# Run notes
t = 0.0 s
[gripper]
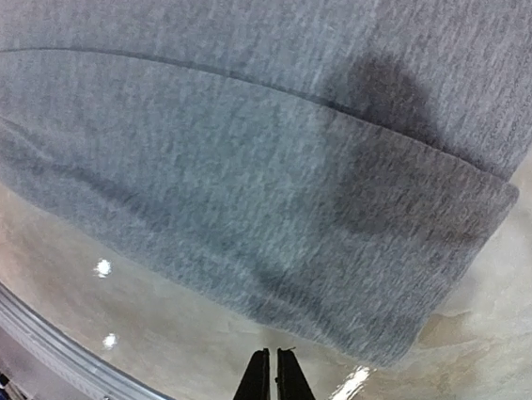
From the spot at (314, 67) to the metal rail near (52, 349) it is 395 millimeters.
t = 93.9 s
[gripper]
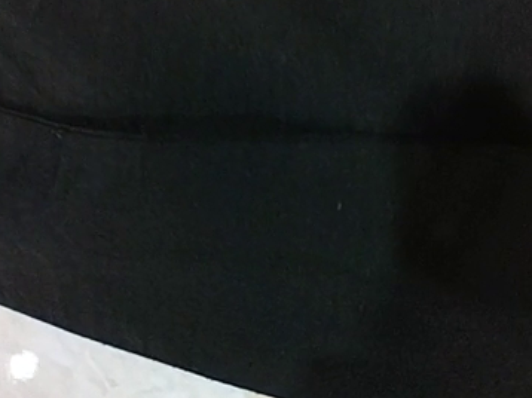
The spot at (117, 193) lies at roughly 161 millimeters from the camera.
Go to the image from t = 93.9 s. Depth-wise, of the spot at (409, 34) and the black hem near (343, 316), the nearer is the spot at (409, 34).
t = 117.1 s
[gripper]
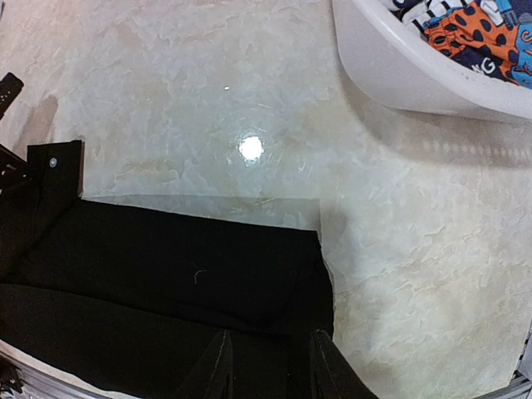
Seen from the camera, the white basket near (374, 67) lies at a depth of 192 millimeters.
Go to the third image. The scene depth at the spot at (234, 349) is 263 millimeters.
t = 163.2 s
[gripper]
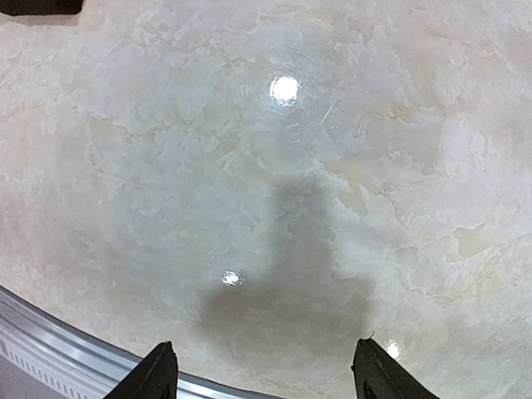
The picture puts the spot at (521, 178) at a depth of 199 millimeters.
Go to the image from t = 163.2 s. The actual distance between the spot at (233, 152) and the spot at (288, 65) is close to 74 millimeters.
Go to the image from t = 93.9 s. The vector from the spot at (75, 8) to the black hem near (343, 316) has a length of 130 millimeters.
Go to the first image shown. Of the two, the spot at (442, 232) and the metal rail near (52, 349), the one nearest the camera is the spot at (442, 232).
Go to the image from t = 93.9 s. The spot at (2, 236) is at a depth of 183 millimeters.
